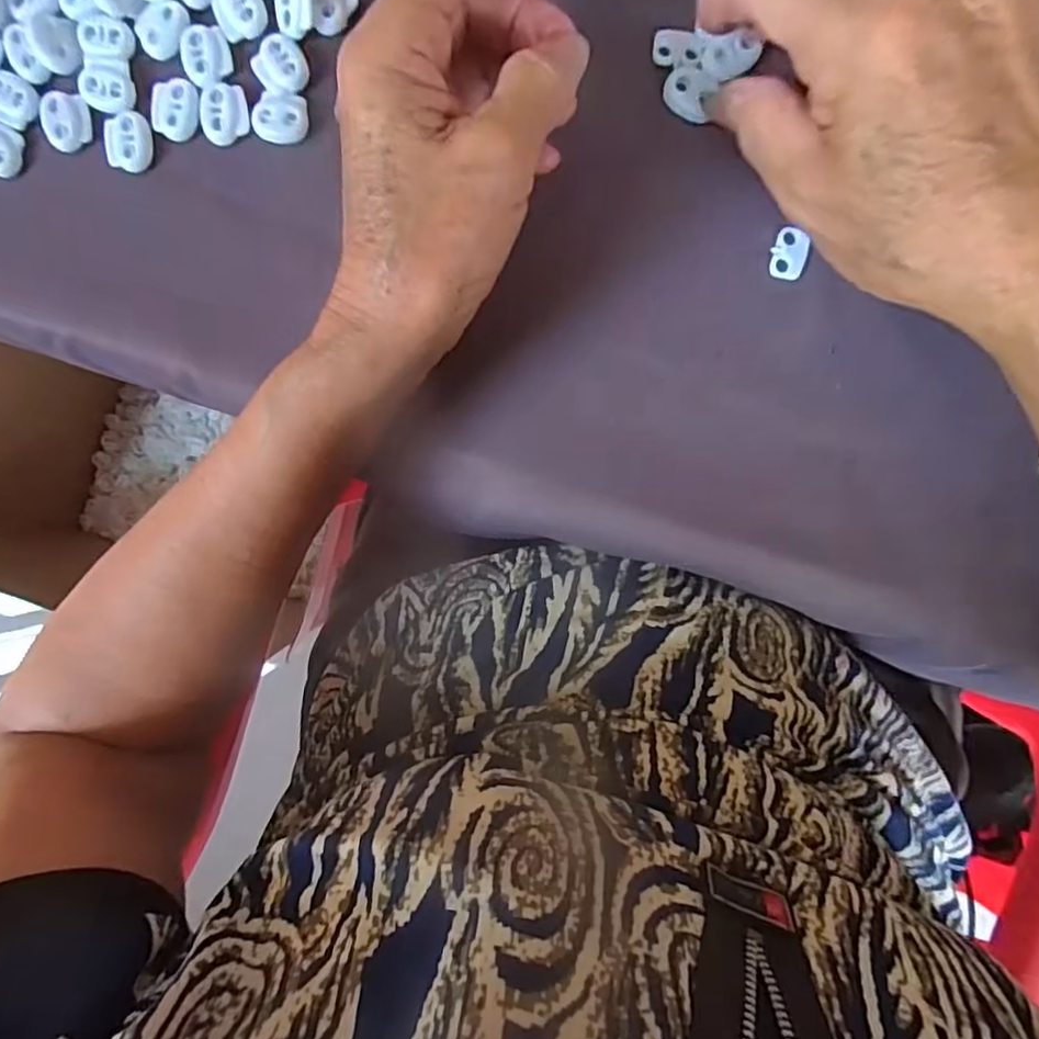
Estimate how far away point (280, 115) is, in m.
0.255
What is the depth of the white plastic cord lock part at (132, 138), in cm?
26.4
